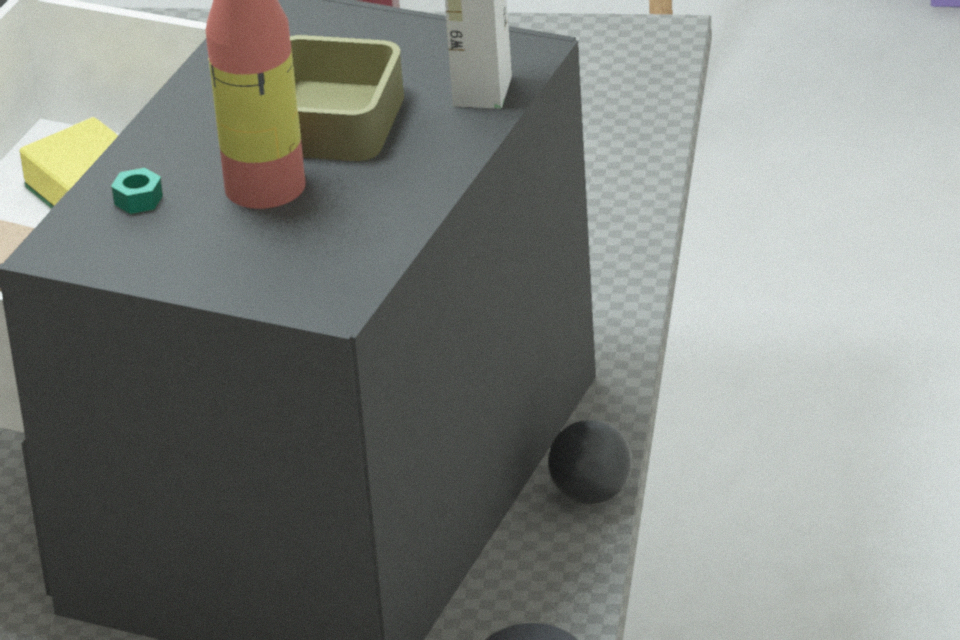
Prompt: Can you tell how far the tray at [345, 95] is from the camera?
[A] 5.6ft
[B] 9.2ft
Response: B

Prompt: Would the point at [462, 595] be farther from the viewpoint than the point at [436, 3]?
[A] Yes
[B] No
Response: B

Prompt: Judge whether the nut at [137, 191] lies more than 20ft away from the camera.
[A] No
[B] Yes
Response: A

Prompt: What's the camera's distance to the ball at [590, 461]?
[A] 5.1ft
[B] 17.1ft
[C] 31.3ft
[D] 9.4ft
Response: D

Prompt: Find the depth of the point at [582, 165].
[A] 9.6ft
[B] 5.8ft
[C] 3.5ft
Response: A

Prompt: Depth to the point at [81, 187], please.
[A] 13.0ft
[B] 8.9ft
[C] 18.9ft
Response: B

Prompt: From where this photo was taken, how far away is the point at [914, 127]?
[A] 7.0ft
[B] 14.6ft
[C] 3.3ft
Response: B

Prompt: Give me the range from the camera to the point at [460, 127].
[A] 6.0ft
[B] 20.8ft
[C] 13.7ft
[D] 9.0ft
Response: D

